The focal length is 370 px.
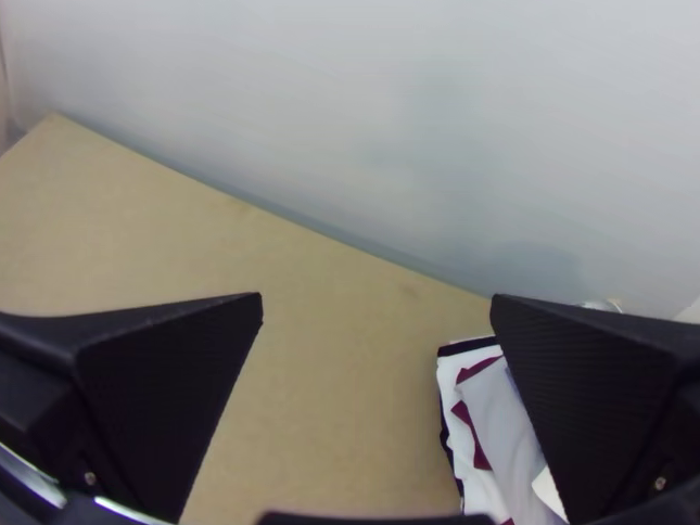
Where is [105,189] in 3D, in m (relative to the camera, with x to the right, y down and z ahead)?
(-0.440, -0.112, 0.554)

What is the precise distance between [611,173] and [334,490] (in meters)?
0.542

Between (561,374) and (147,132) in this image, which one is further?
(147,132)

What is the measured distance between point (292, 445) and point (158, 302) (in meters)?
0.258

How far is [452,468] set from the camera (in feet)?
1.342

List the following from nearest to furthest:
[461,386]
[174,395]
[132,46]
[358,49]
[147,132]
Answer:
1. [174,395]
2. [461,386]
3. [358,49]
4. [132,46]
5. [147,132]

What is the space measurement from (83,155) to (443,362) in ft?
2.408

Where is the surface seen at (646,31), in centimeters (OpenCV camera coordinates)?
(33.4, -24.8, 25.8)

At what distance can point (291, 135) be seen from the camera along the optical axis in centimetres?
52.9

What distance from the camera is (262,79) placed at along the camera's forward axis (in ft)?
1.541

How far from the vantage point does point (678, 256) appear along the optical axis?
471 mm

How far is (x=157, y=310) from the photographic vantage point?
70mm

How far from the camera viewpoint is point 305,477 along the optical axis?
383mm

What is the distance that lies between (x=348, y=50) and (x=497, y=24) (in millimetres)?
184

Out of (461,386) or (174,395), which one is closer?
(174,395)

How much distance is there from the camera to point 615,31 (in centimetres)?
27.6

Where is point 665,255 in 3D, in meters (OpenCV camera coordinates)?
(0.546, 0.011, 0.479)

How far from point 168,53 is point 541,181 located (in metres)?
0.599

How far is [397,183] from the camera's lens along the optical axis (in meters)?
0.539

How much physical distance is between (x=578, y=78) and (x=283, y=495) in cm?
59.4

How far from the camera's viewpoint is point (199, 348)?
2.99 inches

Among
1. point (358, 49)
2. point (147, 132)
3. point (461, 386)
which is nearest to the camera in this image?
point (461, 386)

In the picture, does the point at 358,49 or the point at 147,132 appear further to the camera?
the point at 147,132
